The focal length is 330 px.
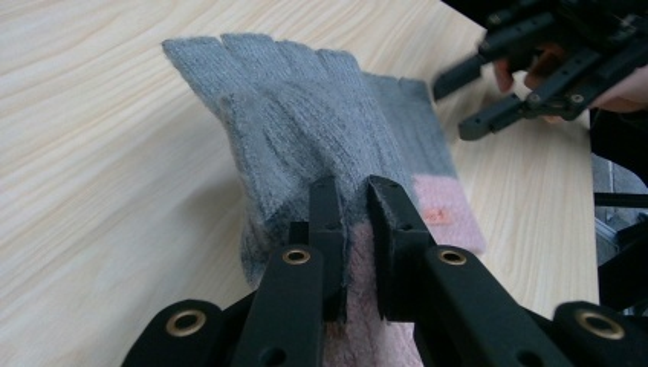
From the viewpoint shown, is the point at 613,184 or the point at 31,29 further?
the point at 613,184

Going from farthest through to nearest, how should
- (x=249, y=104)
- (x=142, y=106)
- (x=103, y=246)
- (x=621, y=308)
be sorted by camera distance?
(x=621, y=308) → (x=142, y=106) → (x=103, y=246) → (x=249, y=104)

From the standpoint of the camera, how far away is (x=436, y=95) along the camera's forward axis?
252mm

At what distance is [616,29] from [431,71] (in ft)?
0.438

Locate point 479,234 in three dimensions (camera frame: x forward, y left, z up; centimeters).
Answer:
(21.6, -10.3, -3.4)

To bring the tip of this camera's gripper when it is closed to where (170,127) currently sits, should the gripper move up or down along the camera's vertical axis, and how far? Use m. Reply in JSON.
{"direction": "up", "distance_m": 0.038}

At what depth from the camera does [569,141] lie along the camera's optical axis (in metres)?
0.324

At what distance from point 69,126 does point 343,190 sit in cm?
15.1

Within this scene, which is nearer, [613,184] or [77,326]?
[77,326]

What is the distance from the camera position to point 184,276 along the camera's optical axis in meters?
0.149

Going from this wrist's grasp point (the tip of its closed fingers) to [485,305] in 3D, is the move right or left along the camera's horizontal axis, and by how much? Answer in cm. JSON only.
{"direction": "right", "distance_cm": 1.7}

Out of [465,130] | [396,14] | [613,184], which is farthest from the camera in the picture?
[613,184]

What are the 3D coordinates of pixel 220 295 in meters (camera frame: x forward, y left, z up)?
(0.149, 0.046, -0.051)

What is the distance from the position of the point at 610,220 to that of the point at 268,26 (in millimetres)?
1808

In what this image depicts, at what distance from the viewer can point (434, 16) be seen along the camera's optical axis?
377mm

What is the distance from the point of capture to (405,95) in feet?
0.861

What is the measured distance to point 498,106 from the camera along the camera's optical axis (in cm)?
21.8

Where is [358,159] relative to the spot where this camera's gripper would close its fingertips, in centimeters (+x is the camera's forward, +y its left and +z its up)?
(0.5, -0.2, 1.5)

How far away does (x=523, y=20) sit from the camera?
24.2 centimetres

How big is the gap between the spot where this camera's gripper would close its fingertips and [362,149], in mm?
22

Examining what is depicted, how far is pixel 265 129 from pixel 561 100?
0.645ft

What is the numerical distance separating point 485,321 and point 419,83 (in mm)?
256

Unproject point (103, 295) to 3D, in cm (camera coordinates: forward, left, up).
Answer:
(13.5, 9.0, -4.6)

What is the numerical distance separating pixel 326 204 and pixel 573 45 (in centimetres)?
23.7

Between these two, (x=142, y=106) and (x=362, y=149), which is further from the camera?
(x=142, y=106)

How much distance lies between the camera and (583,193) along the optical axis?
11.17 inches

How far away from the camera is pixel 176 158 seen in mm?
178
